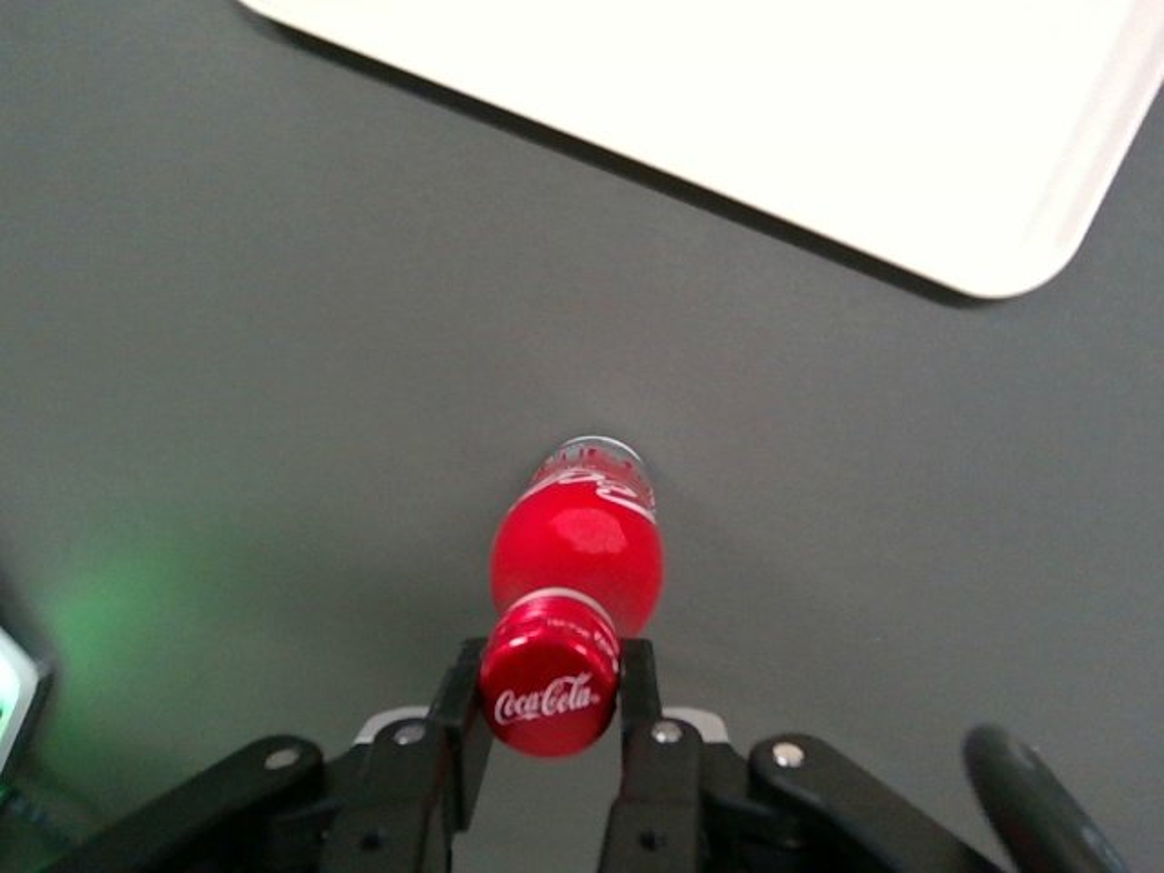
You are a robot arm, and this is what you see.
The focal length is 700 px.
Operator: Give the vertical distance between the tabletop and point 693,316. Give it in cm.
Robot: 0.0 centimeters.
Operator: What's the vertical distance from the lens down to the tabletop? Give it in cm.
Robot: 30.7 centimeters.
